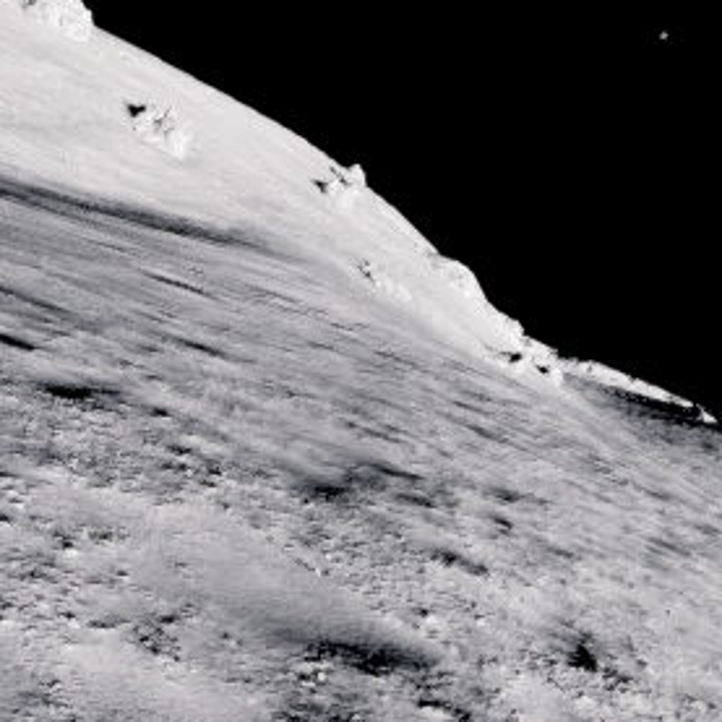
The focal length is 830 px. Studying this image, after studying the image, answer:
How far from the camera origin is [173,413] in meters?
7.05

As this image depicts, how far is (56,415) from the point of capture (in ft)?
18.4

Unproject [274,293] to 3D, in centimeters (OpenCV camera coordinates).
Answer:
(-237, -185, 2199)

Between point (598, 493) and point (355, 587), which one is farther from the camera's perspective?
point (598, 493)

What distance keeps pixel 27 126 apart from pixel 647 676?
5085 cm

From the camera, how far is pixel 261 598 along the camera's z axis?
4.53m

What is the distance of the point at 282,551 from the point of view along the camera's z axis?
17.4 feet

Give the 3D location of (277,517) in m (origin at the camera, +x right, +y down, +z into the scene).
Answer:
(-0.60, 1.05, 5.82)

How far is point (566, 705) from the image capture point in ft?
17.4

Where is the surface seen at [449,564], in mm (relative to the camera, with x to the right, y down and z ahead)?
(618, 1506, 6668)

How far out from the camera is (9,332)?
707 centimetres

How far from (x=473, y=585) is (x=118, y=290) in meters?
7.43

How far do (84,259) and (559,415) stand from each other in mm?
15199

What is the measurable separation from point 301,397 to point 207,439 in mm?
3482

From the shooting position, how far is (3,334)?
22.7 feet

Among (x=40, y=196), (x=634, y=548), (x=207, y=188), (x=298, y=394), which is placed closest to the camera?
(x=298, y=394)

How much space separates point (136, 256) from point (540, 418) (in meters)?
10.5

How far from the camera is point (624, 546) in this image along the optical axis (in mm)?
11206

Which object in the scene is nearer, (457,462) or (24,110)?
(457,462)

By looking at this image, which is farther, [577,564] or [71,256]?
[71,256]

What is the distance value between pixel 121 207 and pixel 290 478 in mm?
37523

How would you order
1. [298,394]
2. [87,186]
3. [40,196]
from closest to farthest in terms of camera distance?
1. [298,394]
2. [40,196]
3. [87,186]

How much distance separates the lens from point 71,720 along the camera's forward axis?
292 cm
